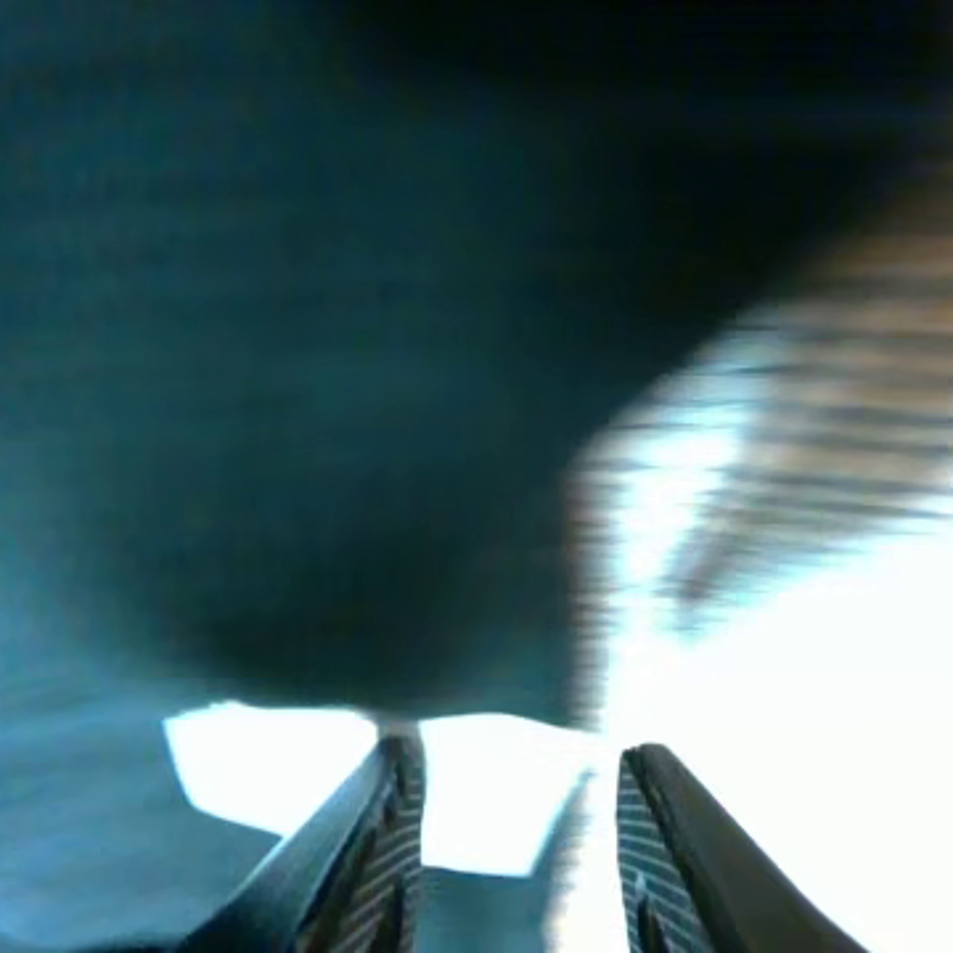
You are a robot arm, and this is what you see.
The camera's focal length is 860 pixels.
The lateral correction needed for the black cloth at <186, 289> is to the left.
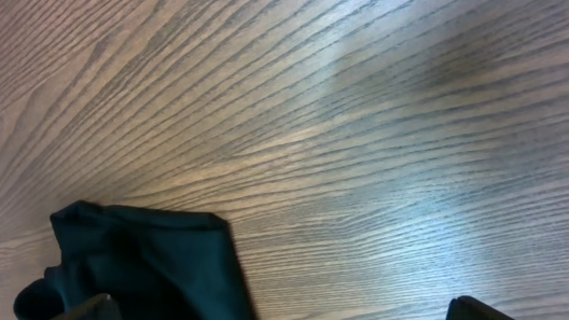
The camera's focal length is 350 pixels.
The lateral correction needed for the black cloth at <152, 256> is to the left.
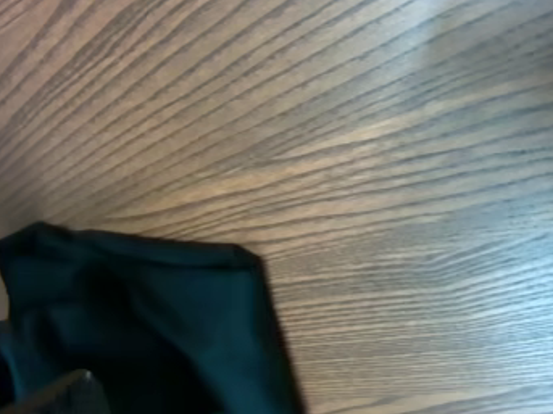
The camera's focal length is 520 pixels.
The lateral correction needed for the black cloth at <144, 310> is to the left.
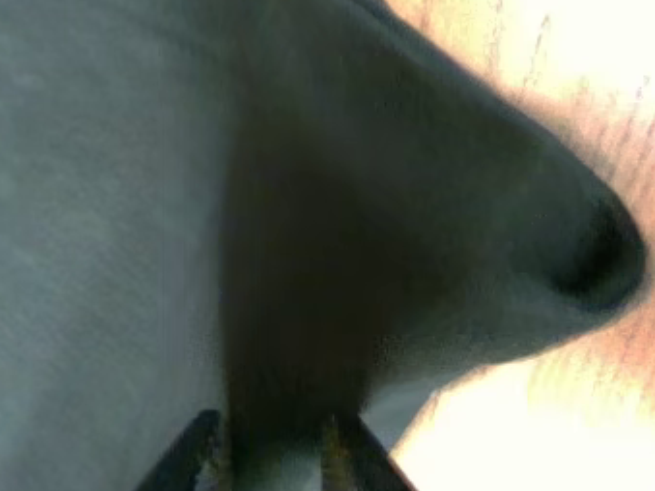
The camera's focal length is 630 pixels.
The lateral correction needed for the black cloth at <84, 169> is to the left.
